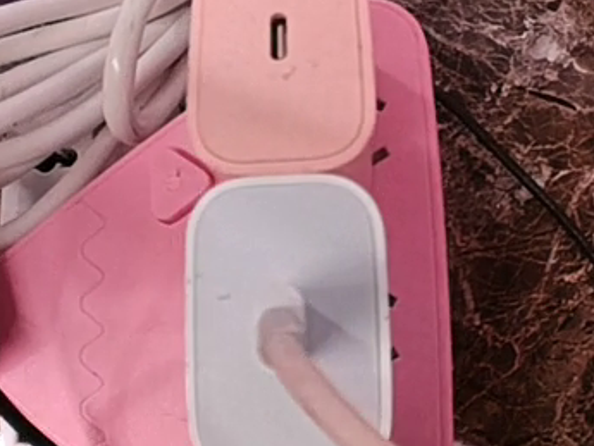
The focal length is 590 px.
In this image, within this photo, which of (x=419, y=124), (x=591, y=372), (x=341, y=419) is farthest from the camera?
(x=591, y=372)

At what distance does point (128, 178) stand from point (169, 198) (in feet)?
0.039

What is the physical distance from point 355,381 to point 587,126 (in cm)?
14.8

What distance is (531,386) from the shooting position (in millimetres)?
167

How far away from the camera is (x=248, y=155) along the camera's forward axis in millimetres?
80

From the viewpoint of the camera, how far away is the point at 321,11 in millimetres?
83

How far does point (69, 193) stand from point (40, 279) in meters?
0.025

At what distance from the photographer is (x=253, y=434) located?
72 millimetres

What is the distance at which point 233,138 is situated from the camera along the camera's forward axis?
8.1 centimetres

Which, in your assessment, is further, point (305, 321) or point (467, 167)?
point (467, 167)

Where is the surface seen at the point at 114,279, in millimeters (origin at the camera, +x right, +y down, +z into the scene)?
(-39, 12, 123)

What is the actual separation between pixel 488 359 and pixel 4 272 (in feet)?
0.450

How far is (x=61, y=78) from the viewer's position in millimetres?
130

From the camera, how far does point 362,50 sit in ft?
0.266

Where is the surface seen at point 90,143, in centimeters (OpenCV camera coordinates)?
(-5.2, -2.0, 14.2)

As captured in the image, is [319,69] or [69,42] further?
[69,42]

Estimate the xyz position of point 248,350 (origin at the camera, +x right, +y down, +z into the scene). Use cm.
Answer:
(-0.6, 1.6, 7.5)

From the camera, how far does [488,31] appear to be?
0.618ft

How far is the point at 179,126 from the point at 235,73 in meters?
0.048

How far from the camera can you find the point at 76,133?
0.138 m

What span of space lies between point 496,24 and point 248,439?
16.9 centimetres

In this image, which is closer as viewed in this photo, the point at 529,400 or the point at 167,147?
the point at 167,147

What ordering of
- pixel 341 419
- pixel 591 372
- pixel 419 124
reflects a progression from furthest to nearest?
pixel 591 372 > pixel 419 124 > pixel 341 419
